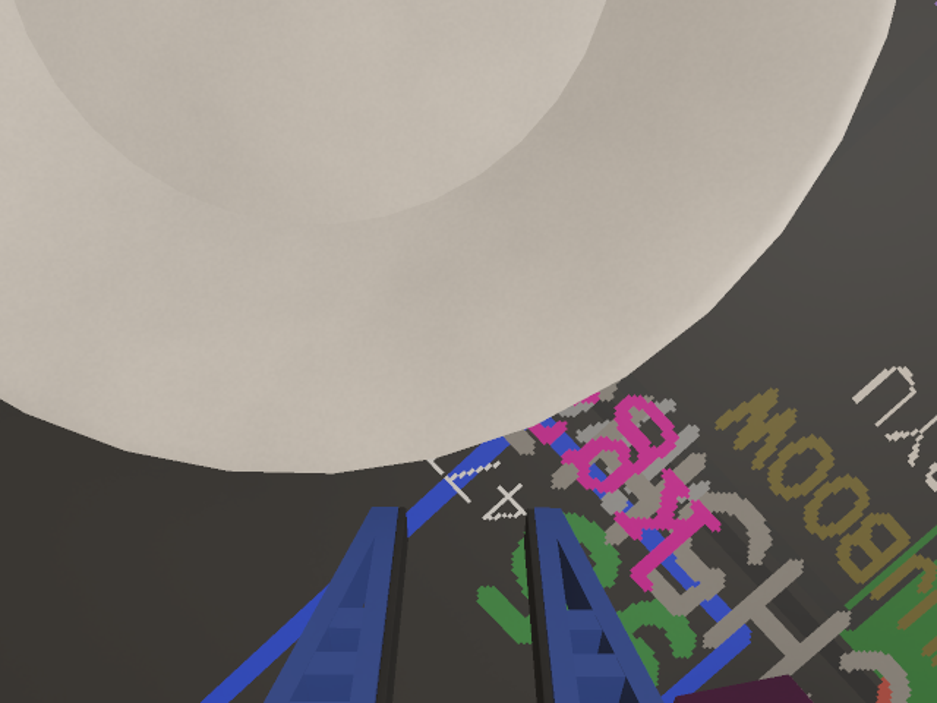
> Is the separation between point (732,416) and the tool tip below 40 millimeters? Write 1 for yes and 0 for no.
0
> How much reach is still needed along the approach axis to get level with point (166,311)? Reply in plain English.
About 17 millimeters.
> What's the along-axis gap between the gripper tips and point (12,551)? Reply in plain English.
Still 5 millimeters.
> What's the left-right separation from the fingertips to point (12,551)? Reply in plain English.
Just about 85 millimeters to the left.
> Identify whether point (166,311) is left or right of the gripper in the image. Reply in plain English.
Going by the photo, left.
